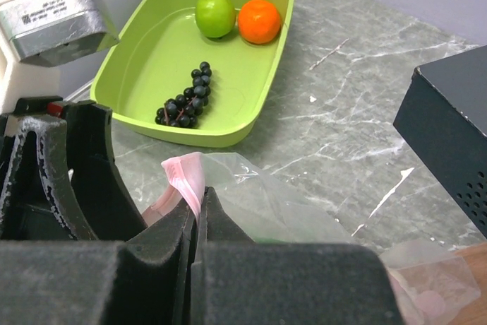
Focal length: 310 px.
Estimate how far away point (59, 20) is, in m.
0.135
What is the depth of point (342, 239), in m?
0.387
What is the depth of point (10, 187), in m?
0.127
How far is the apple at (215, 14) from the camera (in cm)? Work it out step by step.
Actual span ~ 7.6 cm
Endpoints: (196, 24), (233, 6)
Apparent span = sqrt((233 - 196)**2 + (24 - 6)**2) = 41 px
Depth = focal length * actual span / apparent span = 310 * 7.6 / 41 = 57.5 cm
